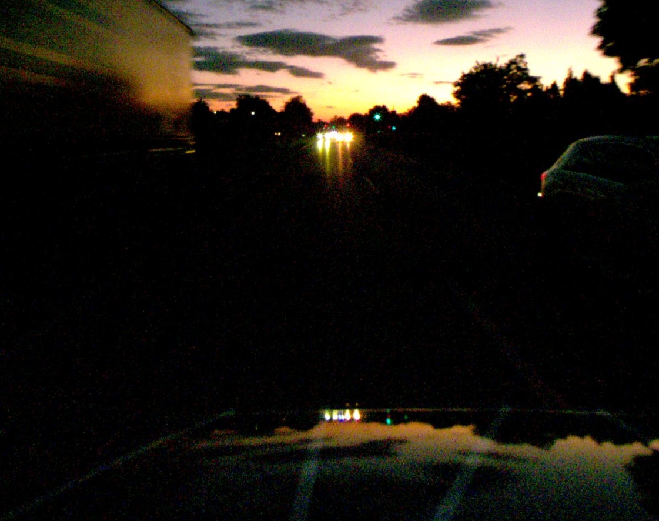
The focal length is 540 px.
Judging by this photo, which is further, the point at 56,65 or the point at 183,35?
the point at 183,35

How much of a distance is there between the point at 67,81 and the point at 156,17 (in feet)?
12.0

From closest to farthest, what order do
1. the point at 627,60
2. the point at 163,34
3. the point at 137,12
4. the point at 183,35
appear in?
the point at 137,12, the point at 163,34, the point at 183,35, the point at 627,60

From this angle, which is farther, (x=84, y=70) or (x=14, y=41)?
(x=84, y=70)

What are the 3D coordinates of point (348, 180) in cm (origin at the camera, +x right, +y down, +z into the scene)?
(61, -252, 1695)

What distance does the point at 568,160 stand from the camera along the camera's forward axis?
594 cm

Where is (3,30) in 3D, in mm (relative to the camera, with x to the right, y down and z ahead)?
(-3142, -2164, 4787)

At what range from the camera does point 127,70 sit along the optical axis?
311 inches

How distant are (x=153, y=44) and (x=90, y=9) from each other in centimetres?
269

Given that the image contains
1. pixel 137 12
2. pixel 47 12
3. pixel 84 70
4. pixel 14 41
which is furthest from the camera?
pixel 137 12

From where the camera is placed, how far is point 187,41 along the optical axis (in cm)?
1101

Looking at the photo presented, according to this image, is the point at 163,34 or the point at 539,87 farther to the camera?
the point at 539,87

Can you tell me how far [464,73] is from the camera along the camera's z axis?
6914cm

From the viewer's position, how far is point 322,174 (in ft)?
64.0

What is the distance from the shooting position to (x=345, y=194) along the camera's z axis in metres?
13.2

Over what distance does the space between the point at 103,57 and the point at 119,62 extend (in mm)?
487

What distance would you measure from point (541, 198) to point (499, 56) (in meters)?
63.4

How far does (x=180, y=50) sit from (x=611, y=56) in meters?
31.1

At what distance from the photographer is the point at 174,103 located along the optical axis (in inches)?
412

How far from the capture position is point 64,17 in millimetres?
5819

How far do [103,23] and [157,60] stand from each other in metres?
2.47

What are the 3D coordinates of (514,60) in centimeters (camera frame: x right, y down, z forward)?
(2224, -2355, 6065)

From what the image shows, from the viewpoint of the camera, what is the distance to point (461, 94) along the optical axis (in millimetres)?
72616
